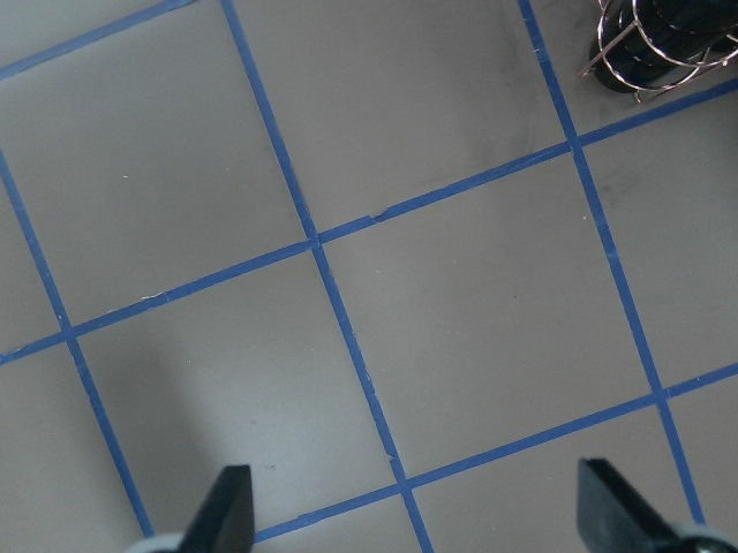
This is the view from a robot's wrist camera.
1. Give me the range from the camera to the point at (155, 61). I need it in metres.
0.467 metres
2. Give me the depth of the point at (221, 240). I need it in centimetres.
47.7 centimetres
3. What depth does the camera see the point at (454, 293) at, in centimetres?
47.7 centimetres
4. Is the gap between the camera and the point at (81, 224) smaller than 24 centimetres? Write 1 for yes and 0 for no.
0
